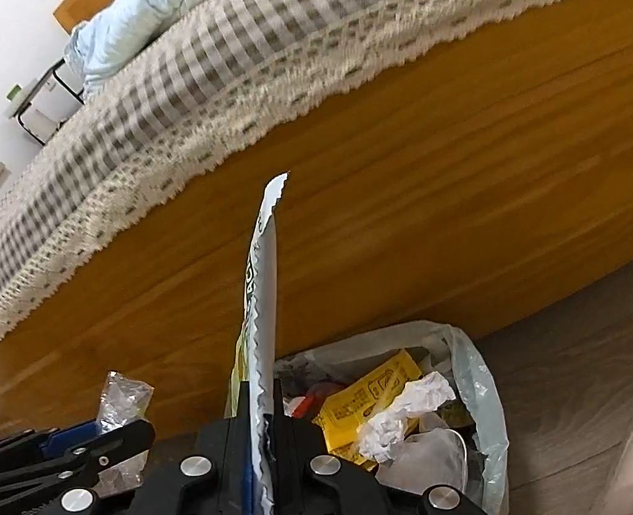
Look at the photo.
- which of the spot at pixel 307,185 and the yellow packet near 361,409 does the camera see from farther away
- the yellow packet near 361,409
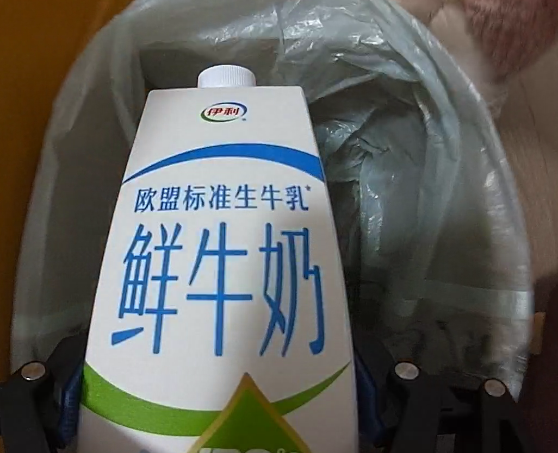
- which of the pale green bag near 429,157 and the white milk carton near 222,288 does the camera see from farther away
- the pale green bag
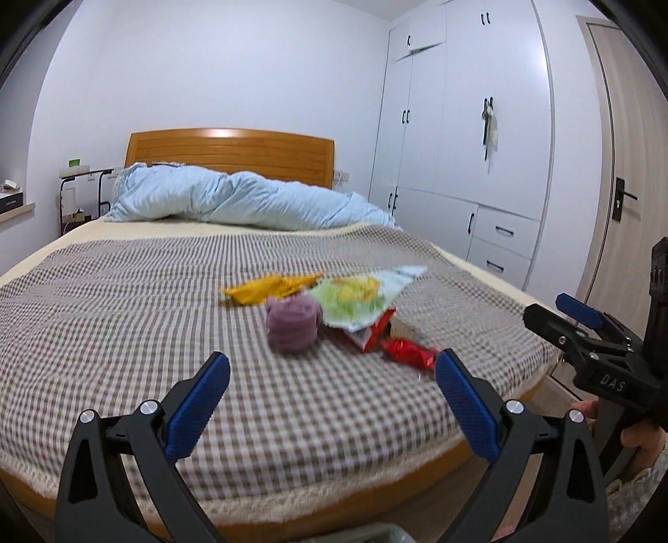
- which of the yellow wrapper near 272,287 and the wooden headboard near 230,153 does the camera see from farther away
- the wooden headboard
